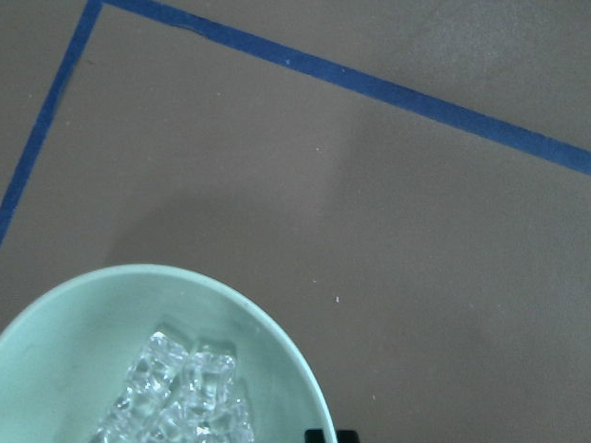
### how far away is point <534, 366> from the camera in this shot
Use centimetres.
~20 centimetres

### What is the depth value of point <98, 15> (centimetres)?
~23 centimetres

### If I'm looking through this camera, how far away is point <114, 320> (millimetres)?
~183 millimetres

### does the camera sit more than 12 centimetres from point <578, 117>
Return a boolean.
true

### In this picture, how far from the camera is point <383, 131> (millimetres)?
~210 millimetres

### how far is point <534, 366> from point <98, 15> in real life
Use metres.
~0.28 metres

